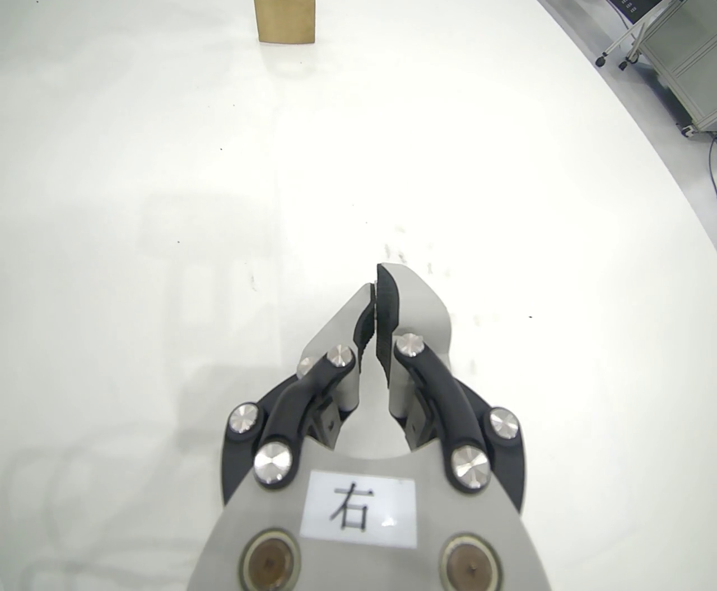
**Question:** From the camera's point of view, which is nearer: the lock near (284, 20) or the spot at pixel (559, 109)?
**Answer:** The lock near (284, 20) is the nearer one.

